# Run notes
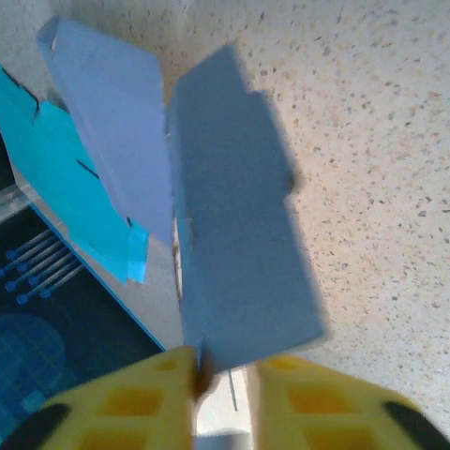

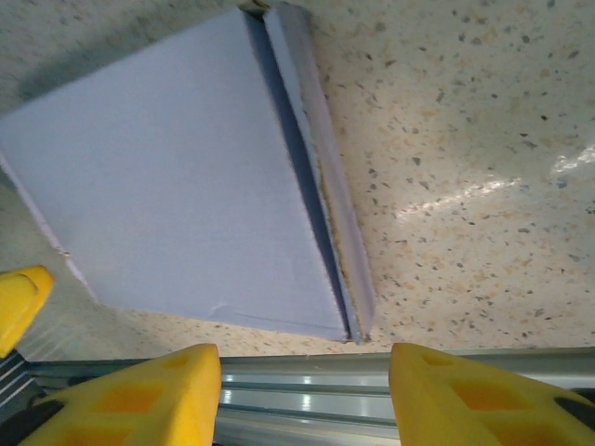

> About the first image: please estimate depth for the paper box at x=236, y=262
0.089 m
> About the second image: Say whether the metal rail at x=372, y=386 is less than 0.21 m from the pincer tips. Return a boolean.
true
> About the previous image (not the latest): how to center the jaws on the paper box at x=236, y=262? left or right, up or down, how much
right 0.003 m, up 0.026 m
